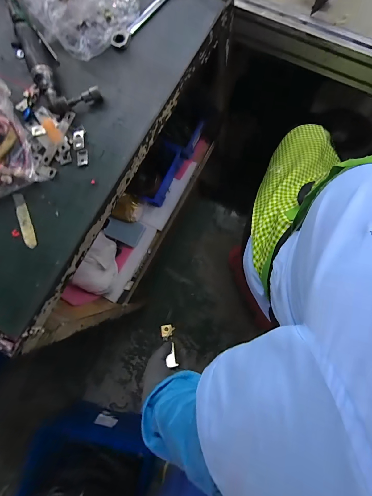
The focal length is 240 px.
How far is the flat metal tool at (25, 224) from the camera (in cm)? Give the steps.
Edge pixels: (16, 193), (32, 249)
True size across the line of sight ≈ 10.3 cm
Size in pixels = √((32 − 16)² + (249 − 193)²) = 58 px
Depth = focal length × true size ÷ size in pixels = 240 × 10.3 ÷ 58 = 42.6 cm
